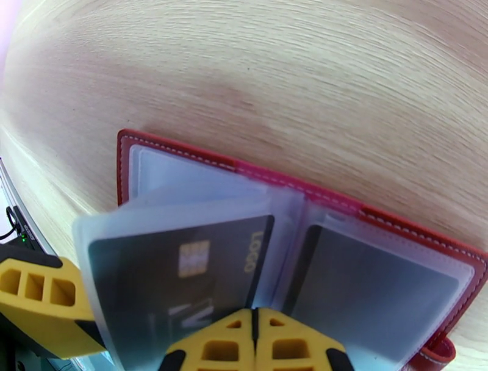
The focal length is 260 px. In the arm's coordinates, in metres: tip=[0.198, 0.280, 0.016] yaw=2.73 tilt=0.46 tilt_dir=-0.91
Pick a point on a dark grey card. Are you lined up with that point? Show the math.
Dark grey card: at (176, 274)
Where the gripper would land: (270, 302)
Error right in the picture ≈ -0.012 m
Error up in the picture ≈ 0.033 m
Picture right, in the arm's axes = (cos(yaw), sin(yaw)) = (cos(2.73), sin(2.73)) = (-0.916, 0.400)
Picture up, in the arm's axes = (-sin(yaw), cos(yaw)) = (-0.400, -0.916)
Move = error right · picture right + error up · picture up = -0.012 · (-0.916, 0.400) + 0.033 · (-0.400, -0.916) = (-0.002, -0.035) m
New position = tip + move = (0.198, 0.280) + (-0.002, -0.035) = (0.196, 0.245) m
Distance to move = √((-0.002)² + (-0.035)²) = 0.035 m
Lined up (within 0.02 m)? 0.035 ≥ 0.02, so no
